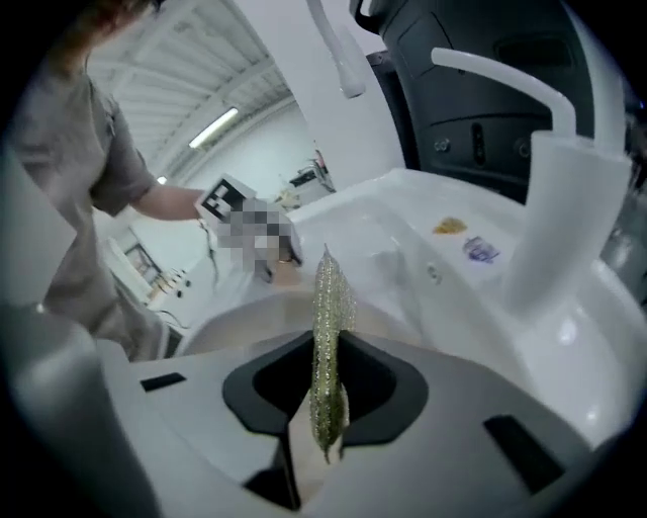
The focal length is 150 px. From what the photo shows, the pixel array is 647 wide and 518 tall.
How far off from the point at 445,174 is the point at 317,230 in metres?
0.394

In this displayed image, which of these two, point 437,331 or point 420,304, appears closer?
point 437,331

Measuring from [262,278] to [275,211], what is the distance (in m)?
0.123

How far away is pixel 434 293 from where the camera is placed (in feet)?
0.552

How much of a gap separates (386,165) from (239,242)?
0.464 meters

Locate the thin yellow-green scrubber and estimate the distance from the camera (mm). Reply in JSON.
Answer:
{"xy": [329, 324], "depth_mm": 98}

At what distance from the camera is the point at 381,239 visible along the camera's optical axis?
0.981ft

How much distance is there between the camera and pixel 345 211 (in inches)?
15.70

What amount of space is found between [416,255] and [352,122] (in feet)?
1.350

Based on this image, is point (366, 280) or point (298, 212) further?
point (298, 212)

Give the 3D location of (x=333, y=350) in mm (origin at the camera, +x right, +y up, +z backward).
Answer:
(4, -61, -91)

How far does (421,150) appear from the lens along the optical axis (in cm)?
37.4

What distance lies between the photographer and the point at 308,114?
1.105ft

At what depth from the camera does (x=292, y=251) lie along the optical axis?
0.280 m

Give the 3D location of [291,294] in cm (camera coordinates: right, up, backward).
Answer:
(-5.5, -6.0, -23.5)

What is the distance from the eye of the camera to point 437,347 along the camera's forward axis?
0.522ft

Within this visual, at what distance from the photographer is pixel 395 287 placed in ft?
0.920
